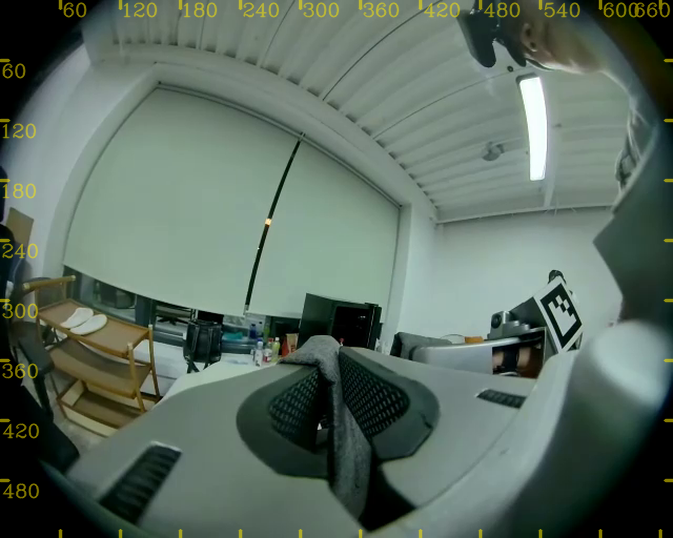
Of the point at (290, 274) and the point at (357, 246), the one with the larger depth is the point at (357, 246).
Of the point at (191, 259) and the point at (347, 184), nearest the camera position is the point at (191, 259).
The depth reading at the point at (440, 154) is 5.0 feet.
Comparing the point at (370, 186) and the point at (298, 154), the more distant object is the point at (370, 186).
